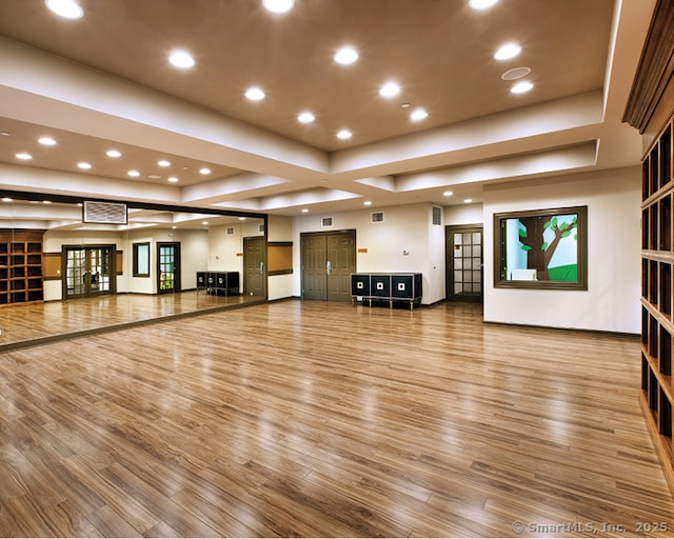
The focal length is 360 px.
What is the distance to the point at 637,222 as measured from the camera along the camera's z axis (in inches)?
233

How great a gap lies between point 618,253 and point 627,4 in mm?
5292

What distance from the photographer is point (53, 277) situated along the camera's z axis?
7047 millimetres

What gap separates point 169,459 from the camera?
8.81 feet

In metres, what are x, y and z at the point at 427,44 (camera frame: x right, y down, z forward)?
(0.70, -1.74, 2.82)

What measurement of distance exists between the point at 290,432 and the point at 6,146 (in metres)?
5.39

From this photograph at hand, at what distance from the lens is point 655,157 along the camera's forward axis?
2.80 m

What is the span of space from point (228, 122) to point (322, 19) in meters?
2.12

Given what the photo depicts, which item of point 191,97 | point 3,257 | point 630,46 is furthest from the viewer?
point 3,257

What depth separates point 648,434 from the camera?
116 inches

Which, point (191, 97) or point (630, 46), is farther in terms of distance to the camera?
point (191, 97)

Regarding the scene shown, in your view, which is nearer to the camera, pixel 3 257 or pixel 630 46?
pixel 630 46

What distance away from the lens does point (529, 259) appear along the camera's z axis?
6.95 metres

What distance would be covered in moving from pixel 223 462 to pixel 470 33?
3.61m

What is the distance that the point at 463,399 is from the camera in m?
3.68

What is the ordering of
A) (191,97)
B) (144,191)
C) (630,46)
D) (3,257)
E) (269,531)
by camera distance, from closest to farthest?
(269,531)
(630,46)
(191,97)
(3,257)
(144,191)

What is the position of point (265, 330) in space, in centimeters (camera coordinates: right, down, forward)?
(-142, 121, 726)

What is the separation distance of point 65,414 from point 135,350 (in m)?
2.48

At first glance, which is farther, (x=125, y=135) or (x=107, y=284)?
(x=107, y=284)

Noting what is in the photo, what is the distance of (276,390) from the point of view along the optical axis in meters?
4.02

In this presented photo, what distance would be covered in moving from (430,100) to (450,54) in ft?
3.01

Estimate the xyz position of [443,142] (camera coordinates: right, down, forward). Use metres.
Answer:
(1.36, -1.62, 4.65)

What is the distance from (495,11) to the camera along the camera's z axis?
7.97 feet
